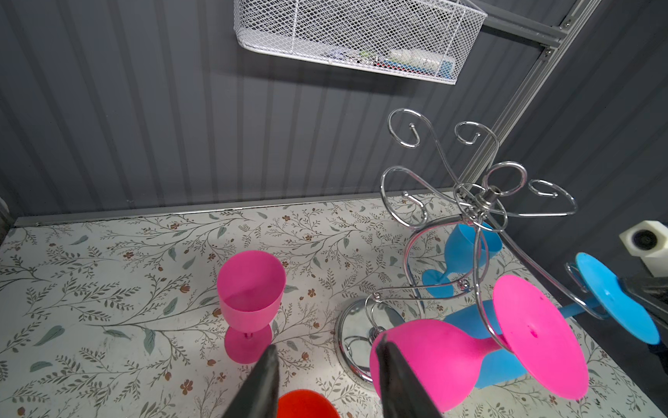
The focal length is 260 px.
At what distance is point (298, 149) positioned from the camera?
0.623 metres

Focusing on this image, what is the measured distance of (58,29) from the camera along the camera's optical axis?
0.352 m

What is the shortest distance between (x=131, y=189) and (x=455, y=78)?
693mm

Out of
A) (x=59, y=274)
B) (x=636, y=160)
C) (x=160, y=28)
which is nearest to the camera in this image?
(x=160, y=28)

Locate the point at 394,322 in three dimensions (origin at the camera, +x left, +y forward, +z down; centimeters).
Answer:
(-11.5, 49.7, 20.2)

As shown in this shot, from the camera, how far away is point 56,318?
1.246 feet

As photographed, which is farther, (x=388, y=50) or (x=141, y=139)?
(x=141, y=139)

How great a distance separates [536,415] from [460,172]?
0.661 meters

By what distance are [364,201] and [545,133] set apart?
520 millimetres

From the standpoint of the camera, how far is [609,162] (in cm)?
60.9

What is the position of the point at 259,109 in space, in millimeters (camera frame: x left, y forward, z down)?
(153, 527, -189)

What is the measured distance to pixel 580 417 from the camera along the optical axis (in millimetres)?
471

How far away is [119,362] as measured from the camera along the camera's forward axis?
0.364 meters

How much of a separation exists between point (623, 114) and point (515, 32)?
28.9 cm

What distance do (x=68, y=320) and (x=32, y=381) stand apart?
7.5 cm

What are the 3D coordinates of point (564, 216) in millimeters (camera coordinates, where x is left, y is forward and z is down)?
(-604, 693, 19)

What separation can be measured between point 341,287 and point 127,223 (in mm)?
452

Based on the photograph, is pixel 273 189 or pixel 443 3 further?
pixel 273 189

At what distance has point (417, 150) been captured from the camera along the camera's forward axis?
0.771 meters

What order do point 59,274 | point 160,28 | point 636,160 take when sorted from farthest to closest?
point 636,160 → point 59,274 → point 160,28

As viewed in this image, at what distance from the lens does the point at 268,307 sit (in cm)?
30.3

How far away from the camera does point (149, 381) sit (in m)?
0.359

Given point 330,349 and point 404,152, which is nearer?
point 330,349
